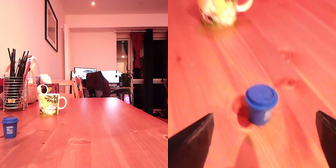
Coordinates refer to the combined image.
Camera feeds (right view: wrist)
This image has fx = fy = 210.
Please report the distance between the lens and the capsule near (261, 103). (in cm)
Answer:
21.3 cm
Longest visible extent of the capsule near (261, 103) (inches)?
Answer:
1.9 in
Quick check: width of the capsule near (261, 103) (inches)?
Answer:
1.3 in
